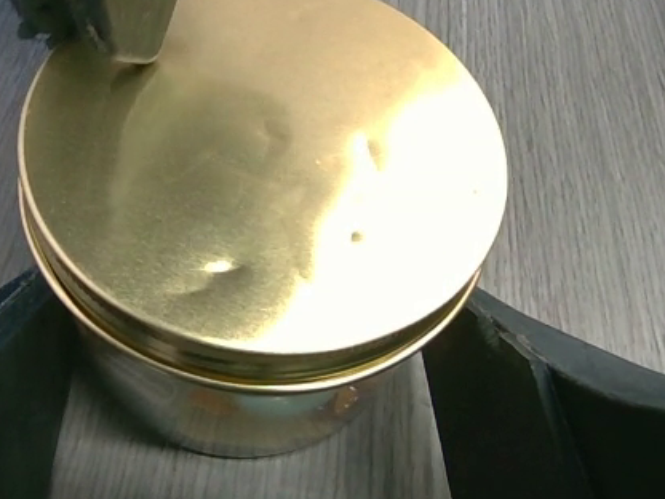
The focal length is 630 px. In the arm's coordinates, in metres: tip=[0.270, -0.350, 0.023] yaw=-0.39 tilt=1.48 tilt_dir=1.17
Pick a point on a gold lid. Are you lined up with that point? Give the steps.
Gold lid: pixel (269, 203)
Spot straight below the gripper: (251, 276)
Error right in the picture ≈ -0.002 m
Error up in the picture ≈ -0.016 m, after correcting for the viewing angle (in raw pixels, the point is above the landing spot)
Picture right, in the arm's axes = (cos(yaw), sin(yaw)) = (cos(-0.39), sin(-0.39)) = (0.925, -0.380)
Picture up, in the arm's axes = (-sin(yaw), cos(yaw)) = (0.380, 0.925)
Move = error right × picture right + error up × picture up = -0.002 × (0.925, -0.380) + (-0.016) × (0.380, 0.925) = (-0.008, -0.014) m
Goal = tip + move = (0.270, -0.350) + (-0.008, -0.014) = (0.262, -0.364) m
Length of the move = √((-0.008)² + (-0.014)²) = 0.016 m
Lined up (within 0.02 m)? 0.016 < 0.02, so yes
